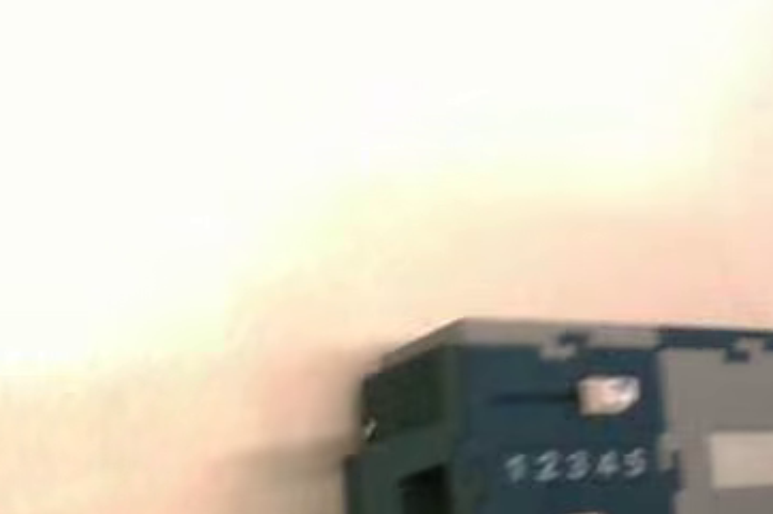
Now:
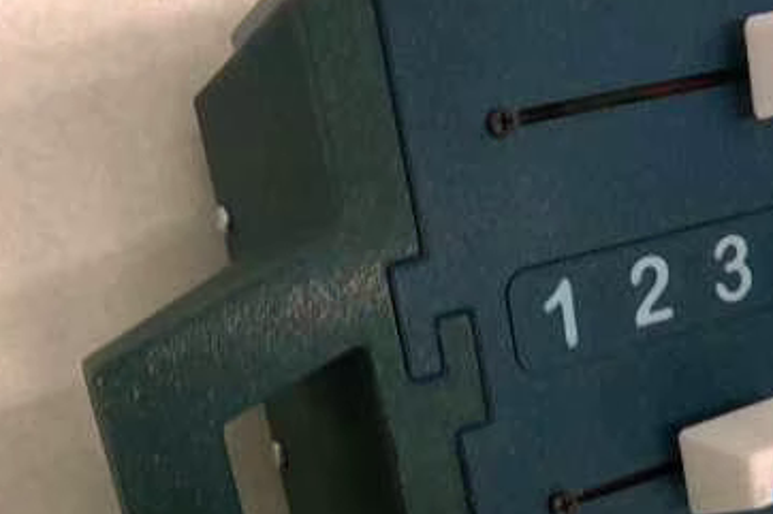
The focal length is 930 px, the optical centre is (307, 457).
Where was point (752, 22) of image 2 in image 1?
[584, 381]
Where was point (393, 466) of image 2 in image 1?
[451, 508]
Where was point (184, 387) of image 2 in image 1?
[386, 463]
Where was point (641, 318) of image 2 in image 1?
[543, 476]
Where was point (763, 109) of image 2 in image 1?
[583, 411]
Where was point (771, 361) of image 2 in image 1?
[592, 502]
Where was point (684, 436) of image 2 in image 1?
out of view
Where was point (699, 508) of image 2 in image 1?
out of view
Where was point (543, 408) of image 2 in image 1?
[505, 500]
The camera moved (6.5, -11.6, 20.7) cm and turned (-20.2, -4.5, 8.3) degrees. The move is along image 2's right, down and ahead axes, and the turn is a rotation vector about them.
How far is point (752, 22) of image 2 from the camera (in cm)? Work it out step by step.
Match in image 1: (584, 381)
Lens distortion: small
Corrected for the turn = (584, 381) rotated by (20.2, 4.5, -8.3) degrees = (659, -34)
Parallax in x = 659 - 752 = -93 px
Pixels from centre = 659 - 307 = 352 px
Depth = (focal length * move right - pixels from centre * move ahead) / parallax = (930 * 6.5 - 352 * 20.7) / (-93) = (6045 - 7286.4) / (-93) = -1241.4 / (-93) = 13.3 cm
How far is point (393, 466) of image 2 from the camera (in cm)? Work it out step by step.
Match in image 1: (451, 508)
Lens distortion: small
Corrected for the turn = (451, 508) rotated by (20.2, 4.5, -8.3) degrees = (518, 142)
Parallax in y = 142 - 466 = -324 px
Pixels from centre = 142 - 457 = -315 px
Depth = (focal length * move down - pixels from centre * move ahead) / parallax = (930 * (-11.6) - (-315) * 20.7) / (-324) = (-10788 - (-6520.5)) / (-324) = -4267.5 / (-324) = 13.2 cm
